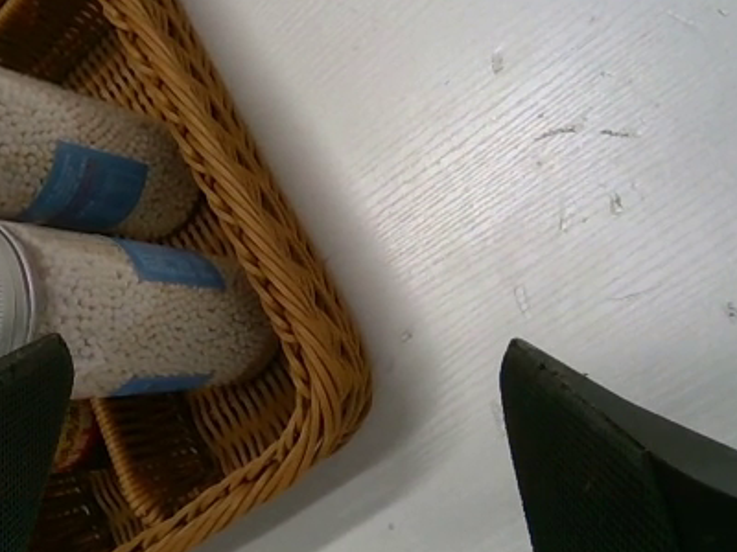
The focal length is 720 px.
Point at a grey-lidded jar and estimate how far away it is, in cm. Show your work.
Pixel: (152, 317)
Edges: (77, 396), (79, 234)
Span in the image = √((79 − 77)² + (396 − 234)²) = 162 px
Actual span ≈ 5.3 cm
Depth = focal length × actual span ÷ span in the image = 720 × 5.3 ÷ 162 = 23.6 cm
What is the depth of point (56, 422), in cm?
14.0
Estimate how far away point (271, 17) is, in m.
0.353
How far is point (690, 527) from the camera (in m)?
0.077
